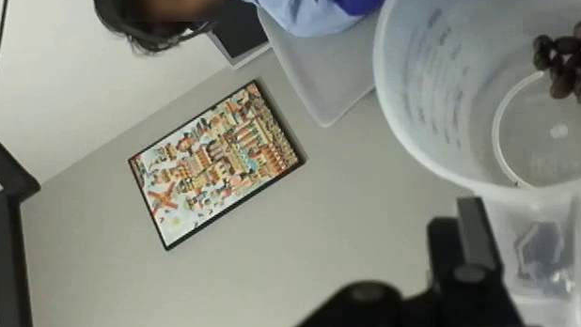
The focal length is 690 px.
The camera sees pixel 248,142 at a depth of 3.37 meters.
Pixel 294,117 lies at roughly 3.28 meters from the camera.
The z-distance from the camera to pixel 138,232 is 3.49 meters.
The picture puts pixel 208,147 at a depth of 3.47 meters.
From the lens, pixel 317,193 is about 3.09 meters away.
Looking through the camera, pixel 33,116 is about 3.47 meters away.
